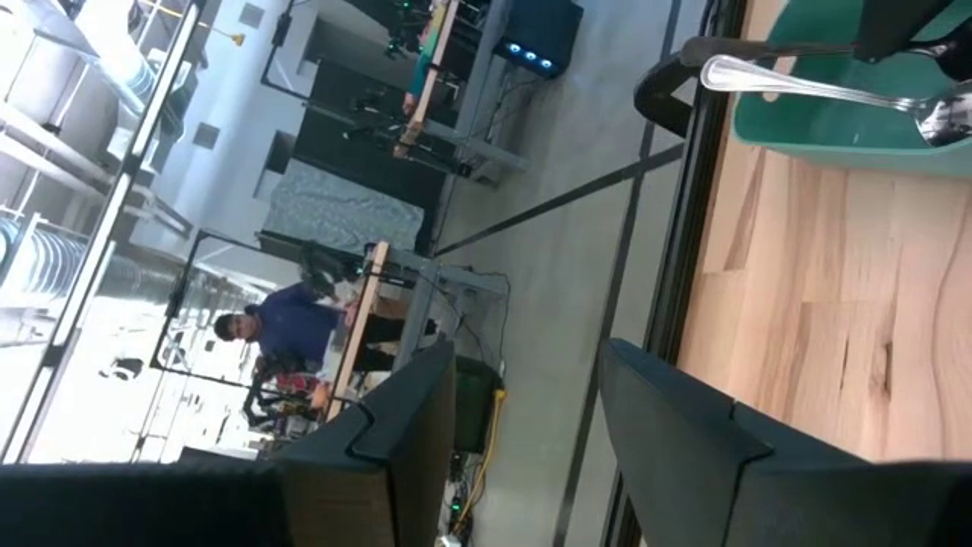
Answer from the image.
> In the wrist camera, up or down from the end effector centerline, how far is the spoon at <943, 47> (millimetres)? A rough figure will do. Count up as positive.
79
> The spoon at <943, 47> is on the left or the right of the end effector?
right
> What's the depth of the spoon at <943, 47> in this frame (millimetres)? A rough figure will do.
235
